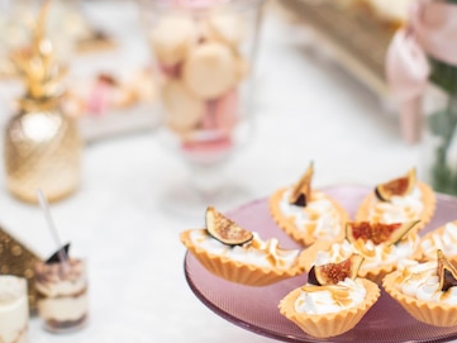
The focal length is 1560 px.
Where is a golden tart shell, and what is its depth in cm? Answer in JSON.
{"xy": [238, 267], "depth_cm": 100.1}
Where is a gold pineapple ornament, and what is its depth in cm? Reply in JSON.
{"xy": [42, 127], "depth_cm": 128.5}
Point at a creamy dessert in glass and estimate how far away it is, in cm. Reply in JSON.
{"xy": [5, 314], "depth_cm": 107.5}
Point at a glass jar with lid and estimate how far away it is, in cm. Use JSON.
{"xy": [204, 46], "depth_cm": 124.6}
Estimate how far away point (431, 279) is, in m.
0.983
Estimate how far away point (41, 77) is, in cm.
129.3
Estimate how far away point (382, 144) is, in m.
1.433
